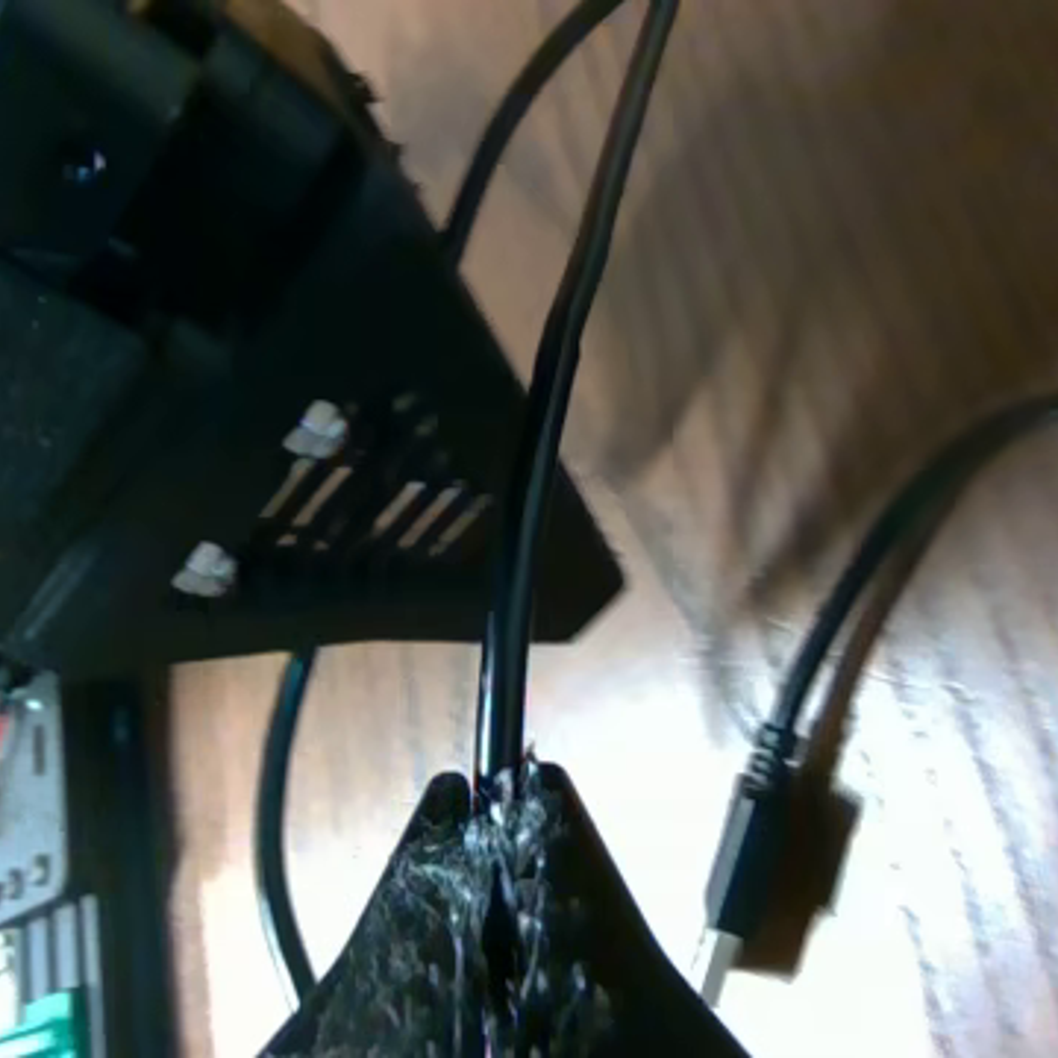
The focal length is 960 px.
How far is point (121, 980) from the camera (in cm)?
27.4
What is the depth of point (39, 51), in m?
0.063
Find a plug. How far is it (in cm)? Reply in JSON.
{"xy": [789, 827], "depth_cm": 14.9}
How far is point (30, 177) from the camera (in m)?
0.068
